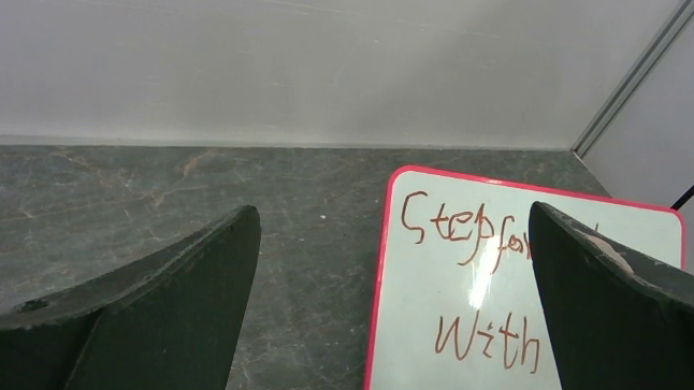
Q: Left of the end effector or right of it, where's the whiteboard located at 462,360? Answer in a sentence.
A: Compared with the jaws, the whiteboard located at 462,360 is off to the right.
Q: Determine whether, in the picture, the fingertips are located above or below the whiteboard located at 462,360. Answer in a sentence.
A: The fingertips appear above the whiteboard located at 462,360 in the picture.
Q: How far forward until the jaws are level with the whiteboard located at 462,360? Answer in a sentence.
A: Ignoring sideways offset, the whiteboard located at 462,360 is ahead of the fingertips along the tool axis by 2.3 in.
